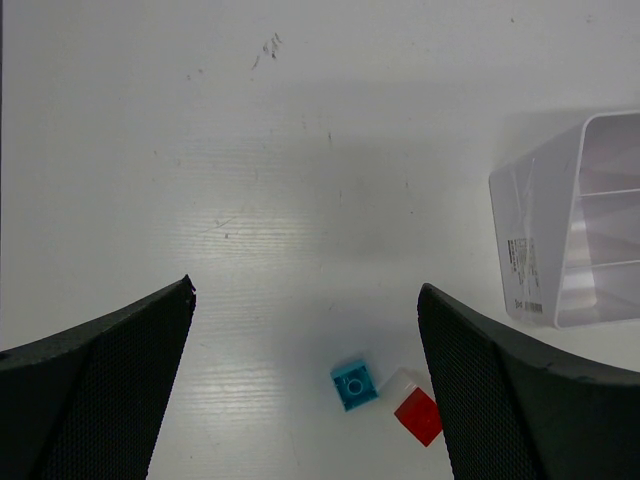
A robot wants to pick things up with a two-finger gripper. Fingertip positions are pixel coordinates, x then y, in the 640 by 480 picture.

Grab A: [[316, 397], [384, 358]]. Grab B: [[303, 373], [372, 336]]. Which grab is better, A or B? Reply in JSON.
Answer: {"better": "A", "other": "slips"}

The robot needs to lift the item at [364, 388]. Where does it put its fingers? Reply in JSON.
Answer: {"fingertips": [[324, 393], [380, 369]]}

